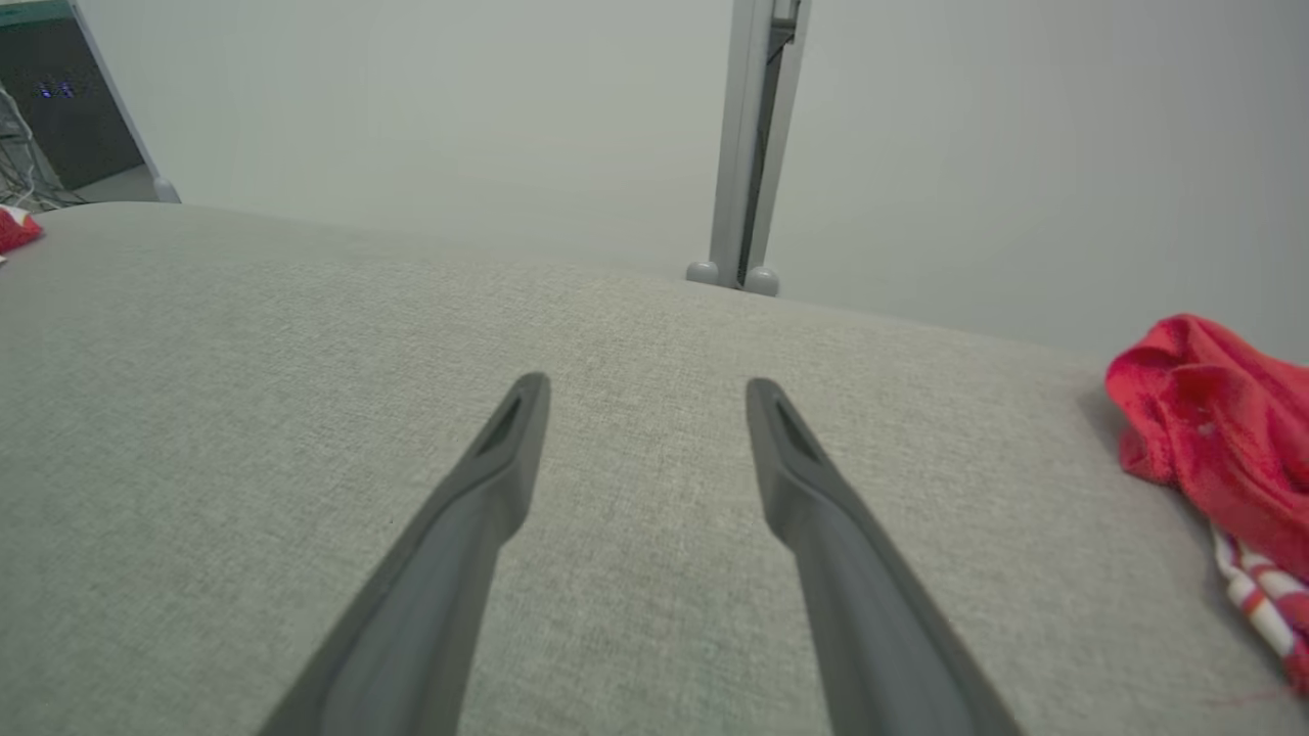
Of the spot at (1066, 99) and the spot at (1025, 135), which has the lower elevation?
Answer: the spot at (1025, 135)
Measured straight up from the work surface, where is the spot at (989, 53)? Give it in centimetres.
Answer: approx. 11.6 centimetres
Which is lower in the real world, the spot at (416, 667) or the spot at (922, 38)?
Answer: the spot at (416, 667)
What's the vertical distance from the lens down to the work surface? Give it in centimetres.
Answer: approx. 13.5 centimetres
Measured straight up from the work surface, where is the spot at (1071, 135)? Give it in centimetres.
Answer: approx. 6.3 centimetres
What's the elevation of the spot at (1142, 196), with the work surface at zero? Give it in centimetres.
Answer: approx. 2.2 centimetres
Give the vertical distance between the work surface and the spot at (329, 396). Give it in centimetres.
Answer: approx. 0.0 centimetres
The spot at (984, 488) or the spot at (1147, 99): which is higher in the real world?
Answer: the spot at (1147, 99)
